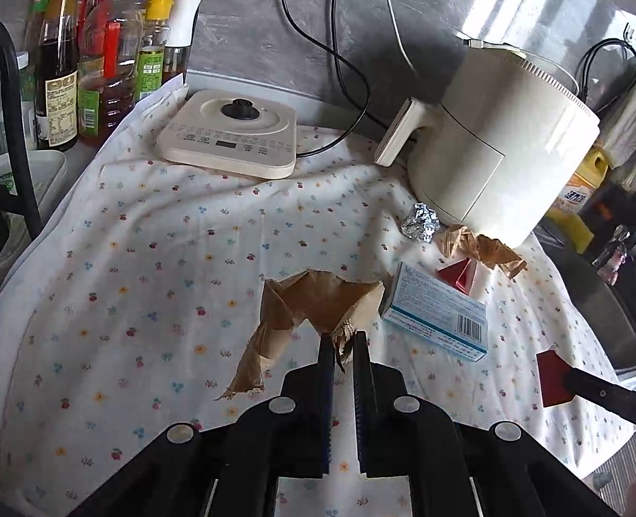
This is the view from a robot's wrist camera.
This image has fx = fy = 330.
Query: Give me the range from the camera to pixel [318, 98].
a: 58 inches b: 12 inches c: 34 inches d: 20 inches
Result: d
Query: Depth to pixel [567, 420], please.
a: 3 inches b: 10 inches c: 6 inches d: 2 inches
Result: b
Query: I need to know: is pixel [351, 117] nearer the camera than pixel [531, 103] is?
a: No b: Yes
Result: a
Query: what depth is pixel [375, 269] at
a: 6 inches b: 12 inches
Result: b
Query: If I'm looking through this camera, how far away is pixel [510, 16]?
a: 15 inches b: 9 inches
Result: a
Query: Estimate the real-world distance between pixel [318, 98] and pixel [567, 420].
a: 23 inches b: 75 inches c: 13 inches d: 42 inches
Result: a
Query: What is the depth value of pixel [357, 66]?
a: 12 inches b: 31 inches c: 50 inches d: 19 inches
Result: d
